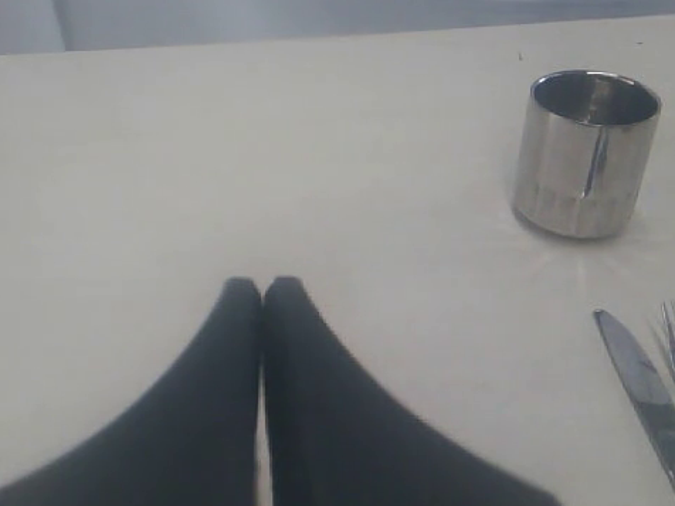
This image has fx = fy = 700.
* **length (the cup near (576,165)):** 10.0 cm
